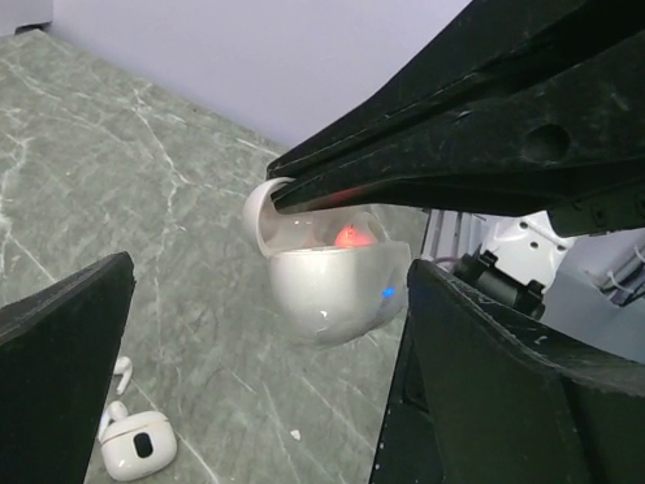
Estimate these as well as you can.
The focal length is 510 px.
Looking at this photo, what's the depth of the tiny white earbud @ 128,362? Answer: 43.8 cm
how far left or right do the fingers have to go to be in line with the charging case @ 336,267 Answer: right 1.7 cm
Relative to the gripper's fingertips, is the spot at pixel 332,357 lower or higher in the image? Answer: lower
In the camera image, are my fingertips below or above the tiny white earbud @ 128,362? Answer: above
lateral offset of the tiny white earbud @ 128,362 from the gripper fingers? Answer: left 13.5 cm
